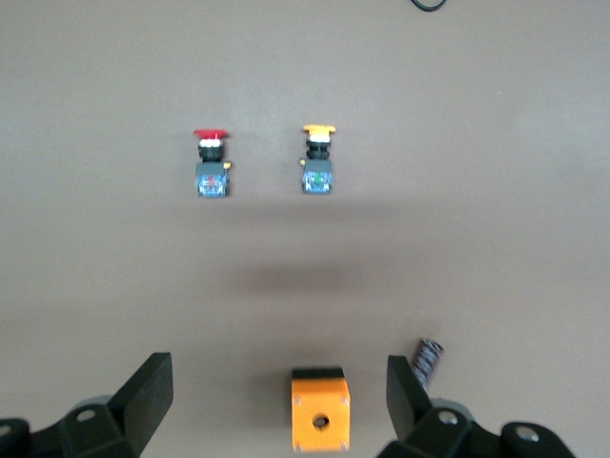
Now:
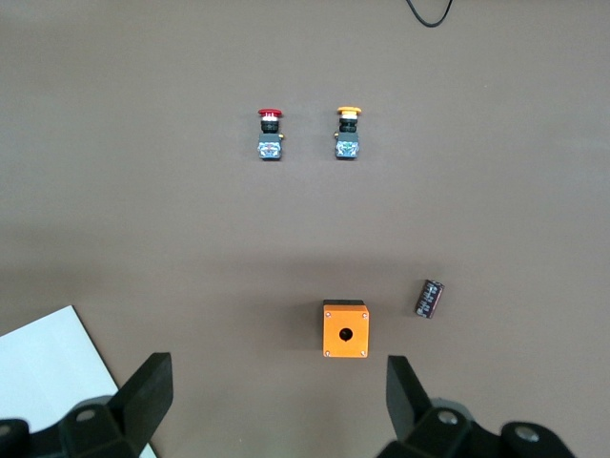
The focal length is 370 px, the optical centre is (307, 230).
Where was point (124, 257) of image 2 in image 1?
[24, 326]
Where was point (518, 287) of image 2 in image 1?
[532, 343]
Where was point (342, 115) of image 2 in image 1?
[310, 136]
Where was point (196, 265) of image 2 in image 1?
[124, 334]
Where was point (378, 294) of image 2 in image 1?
[361, 359]
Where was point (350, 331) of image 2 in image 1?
[326, 418]
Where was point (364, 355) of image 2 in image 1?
[345, 447]
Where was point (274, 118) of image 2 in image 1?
[217, 142]
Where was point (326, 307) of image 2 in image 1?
[295, 386]
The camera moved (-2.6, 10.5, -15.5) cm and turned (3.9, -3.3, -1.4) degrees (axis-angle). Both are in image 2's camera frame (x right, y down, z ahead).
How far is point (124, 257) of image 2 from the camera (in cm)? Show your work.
In image 1: (24, 326)
Lens distortion: small
Without the rotation = (24, 326) rotated by (-3.9, 3.3, 1.4) degrees = (49, 342)
Shift in y = 342 - 257 = 85 px
Pixels from centre = 342 - 230 = 112 px
Depth = (focal length · move down - pixels from centre · move ahead) / shift = (370 · 10.5 - 112 · (-15.5)) / 85 = (3885 - (-1736)) / 85 = 5621 / 85 = 66.1 cm
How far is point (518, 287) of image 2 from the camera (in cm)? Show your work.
In image 1: (532, 343)
Lens distortion: small
Without the rotation = (532, 343) rotated by (-3.9, 3.3, 1.4) degrees = (565, 382)
Shift in y = 382 - 287 = 95 px
Pixels from centre = 382 - 230 = 152 px
Depth = (focal length · move down - pixels from centre · move ahead) / shift = (370 · 10.5 - 152 · (-15.5)) / 95 = (3885 - (-2356)) / 95 = 6241 / 95 = 65.7 cm
